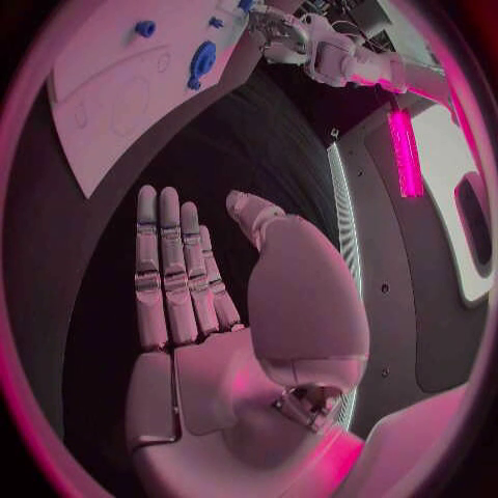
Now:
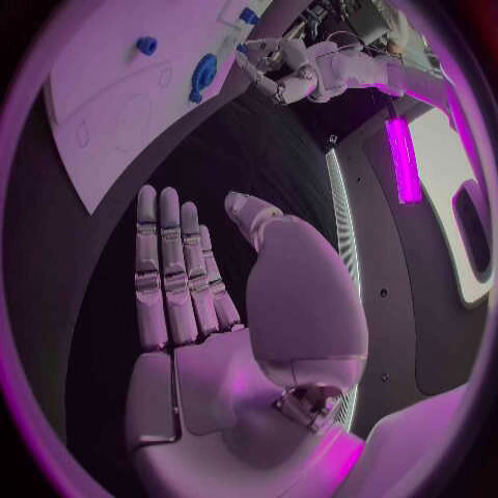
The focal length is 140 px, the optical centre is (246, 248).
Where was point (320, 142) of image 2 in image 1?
[321, 136]
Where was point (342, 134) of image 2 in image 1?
[344, 128]
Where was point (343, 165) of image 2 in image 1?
[345, 159]
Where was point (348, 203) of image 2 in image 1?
[349, 196]
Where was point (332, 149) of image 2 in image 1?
[334, 144]
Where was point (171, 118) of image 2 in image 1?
[170, 105]
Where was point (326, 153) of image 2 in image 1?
[327, 147]
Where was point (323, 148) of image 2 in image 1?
[324, 143]
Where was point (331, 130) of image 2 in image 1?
[332, 123]
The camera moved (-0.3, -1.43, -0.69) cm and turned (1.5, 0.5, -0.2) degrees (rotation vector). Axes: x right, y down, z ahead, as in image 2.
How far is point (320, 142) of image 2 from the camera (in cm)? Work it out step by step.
In image 1: (321, 136)
Lens distortion: too large to triangulate
Estimated depth ≈ 229.5 cm
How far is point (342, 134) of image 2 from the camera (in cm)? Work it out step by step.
In image 1: (344, 128)
Lens distortion: too large to triangulate
Estimated depth ≈ 198.6 cm
